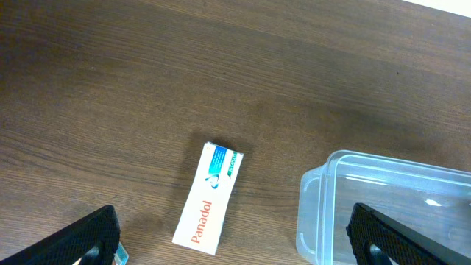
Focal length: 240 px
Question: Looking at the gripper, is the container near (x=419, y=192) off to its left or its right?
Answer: Right.

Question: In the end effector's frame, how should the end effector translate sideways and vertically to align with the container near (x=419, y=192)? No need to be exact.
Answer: Right 11 in, then down 6 in.

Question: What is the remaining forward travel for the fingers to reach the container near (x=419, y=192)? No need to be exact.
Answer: Approx. 8 in.

